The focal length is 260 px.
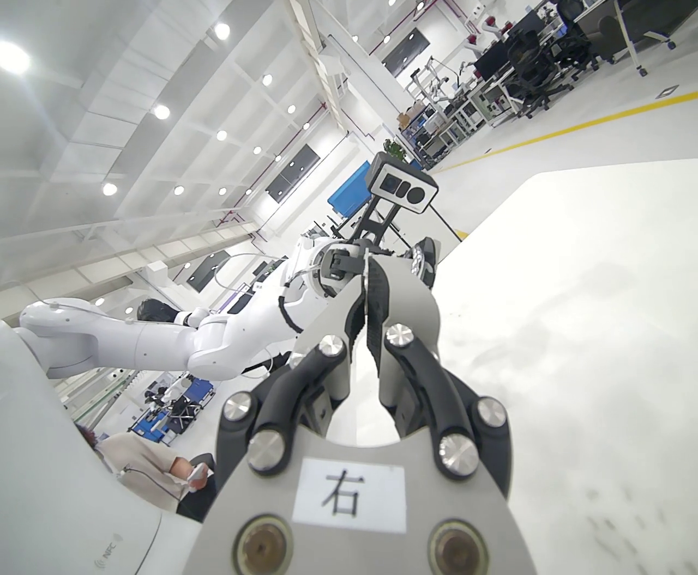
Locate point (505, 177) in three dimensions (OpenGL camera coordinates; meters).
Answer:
(1.691, 1.036, -2.852)

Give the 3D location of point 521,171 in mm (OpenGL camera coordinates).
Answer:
(1736, 1025, -2643)

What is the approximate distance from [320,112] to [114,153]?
4.172 metres

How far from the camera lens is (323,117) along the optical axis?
5831mm

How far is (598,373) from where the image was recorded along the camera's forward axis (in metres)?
0.211

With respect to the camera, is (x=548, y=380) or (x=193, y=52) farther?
(x=193, y=52)

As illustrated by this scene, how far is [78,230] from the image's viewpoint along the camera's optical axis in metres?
3.283

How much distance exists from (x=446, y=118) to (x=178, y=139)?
4.779 metres

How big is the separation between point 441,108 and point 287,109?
309.1 centimetres

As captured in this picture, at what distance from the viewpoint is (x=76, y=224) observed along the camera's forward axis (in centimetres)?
321.1

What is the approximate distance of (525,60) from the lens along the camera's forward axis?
3.419 metres

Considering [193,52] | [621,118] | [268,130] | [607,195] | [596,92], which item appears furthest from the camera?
[268,130]

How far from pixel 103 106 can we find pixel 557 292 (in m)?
4.007

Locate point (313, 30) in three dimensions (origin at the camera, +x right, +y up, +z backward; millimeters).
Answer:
(-538, 3318, -3455)

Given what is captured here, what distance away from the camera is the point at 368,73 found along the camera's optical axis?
14.458 feet

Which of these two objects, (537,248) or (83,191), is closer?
(537,248)

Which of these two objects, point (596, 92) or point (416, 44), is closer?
point (596, 92)

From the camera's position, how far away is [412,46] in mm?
5407

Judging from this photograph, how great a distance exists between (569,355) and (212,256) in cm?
617.0

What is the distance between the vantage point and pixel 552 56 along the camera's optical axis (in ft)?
11.167

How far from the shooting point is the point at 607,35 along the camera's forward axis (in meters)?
2.502

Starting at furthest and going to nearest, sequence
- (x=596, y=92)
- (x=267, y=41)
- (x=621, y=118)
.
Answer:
1. (x=267, y=41)
2. (x=596, y=92)
3. (x=621, y=118)

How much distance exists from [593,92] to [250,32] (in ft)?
13.714
